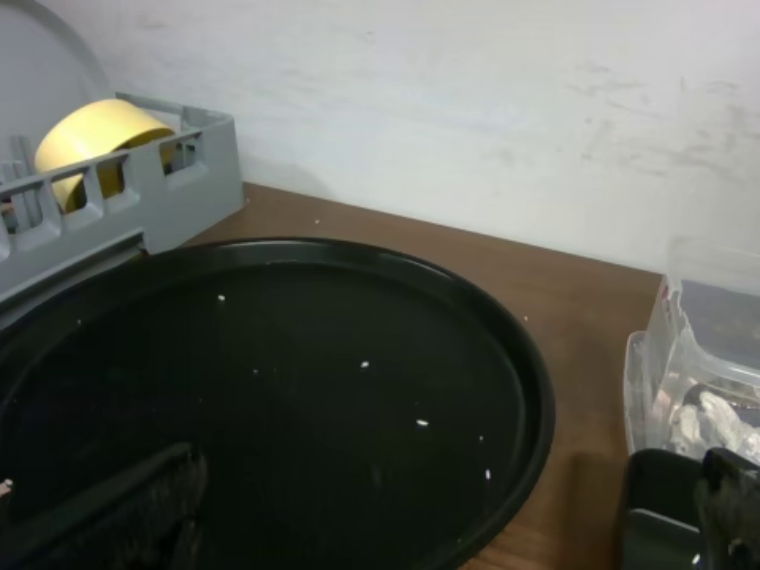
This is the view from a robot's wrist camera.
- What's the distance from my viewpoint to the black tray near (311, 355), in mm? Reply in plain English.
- Around 384 mm.
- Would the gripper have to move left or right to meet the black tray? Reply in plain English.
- My answer: left.
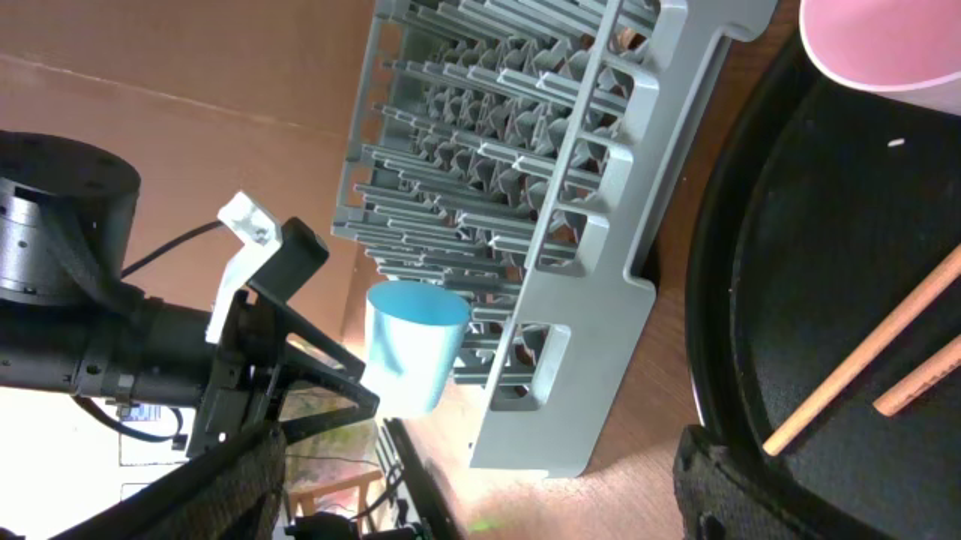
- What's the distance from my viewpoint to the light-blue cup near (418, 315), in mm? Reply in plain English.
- Around 304 mm.
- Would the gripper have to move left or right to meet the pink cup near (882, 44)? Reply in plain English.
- My answer: right.
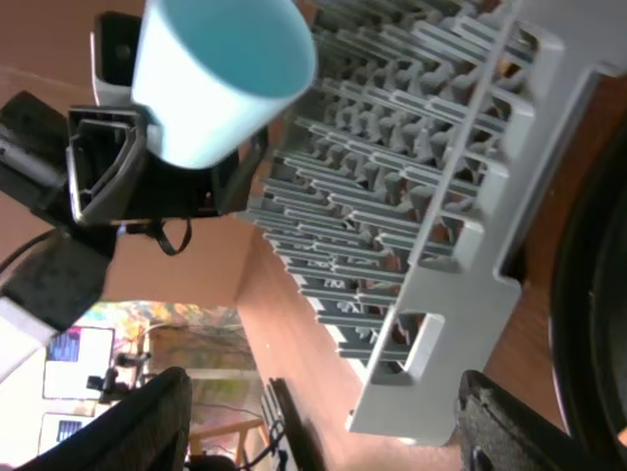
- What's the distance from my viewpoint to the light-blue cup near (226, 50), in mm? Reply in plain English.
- Around 173 mm.
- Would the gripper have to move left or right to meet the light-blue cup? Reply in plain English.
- My answer: left.
